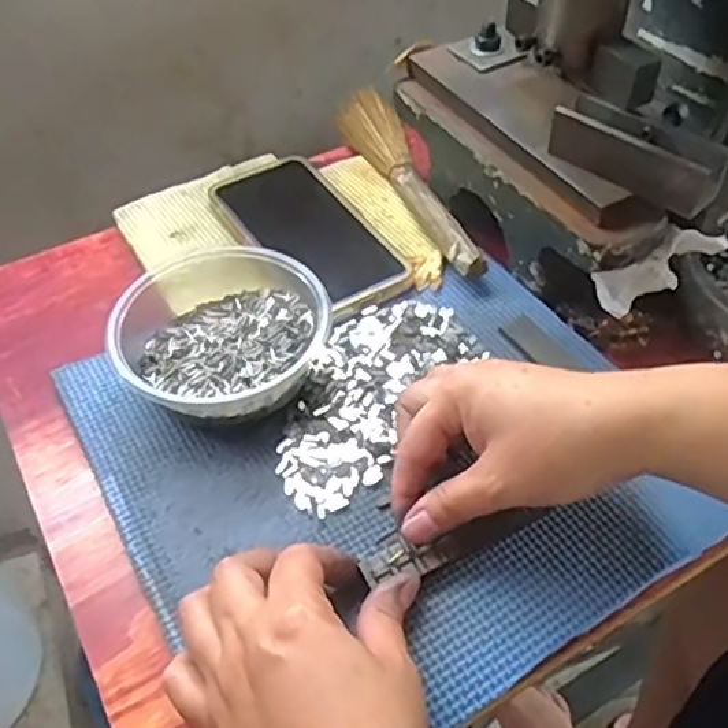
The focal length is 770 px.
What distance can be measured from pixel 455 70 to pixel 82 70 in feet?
1.095

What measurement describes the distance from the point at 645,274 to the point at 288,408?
0.718 ft

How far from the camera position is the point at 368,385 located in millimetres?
419

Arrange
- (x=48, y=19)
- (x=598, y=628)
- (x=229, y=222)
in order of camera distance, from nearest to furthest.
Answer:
(x=598, y=628), (x=229, y=222), (x=48, y=19)

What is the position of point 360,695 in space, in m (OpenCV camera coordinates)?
(-0.001, 0.112, 0.260)

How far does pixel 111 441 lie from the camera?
1.354ft

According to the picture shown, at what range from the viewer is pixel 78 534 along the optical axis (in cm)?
38.4

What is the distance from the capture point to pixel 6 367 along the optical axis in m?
0.465

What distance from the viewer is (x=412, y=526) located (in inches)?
13.75

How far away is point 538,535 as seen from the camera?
36.8 centimetres

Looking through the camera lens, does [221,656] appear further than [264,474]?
No

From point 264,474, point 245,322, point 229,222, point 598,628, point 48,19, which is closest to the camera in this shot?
point 598,628

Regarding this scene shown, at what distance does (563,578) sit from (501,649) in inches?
1.81

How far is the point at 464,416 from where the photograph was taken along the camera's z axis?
1.087ft

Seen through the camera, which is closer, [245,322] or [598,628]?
[598,628]

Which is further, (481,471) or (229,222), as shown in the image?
(229,222)

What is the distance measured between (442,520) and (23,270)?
348mm

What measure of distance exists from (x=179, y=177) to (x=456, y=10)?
30.1cm

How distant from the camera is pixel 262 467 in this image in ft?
1.298

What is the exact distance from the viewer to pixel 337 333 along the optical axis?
18.02 inches

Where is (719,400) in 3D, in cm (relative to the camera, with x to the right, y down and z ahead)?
(13.5, 1.4, 29.2)

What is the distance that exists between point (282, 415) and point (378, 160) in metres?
0.242

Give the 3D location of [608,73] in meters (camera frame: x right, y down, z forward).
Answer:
(0.133, -0.158, 0.419)
